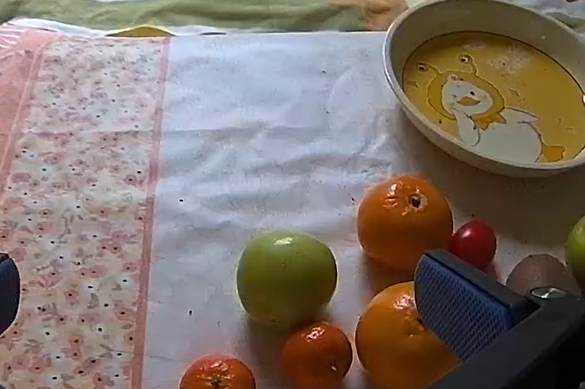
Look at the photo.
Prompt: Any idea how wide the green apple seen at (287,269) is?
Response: The green apple seen at (287,269) measures 2.1 inches across.

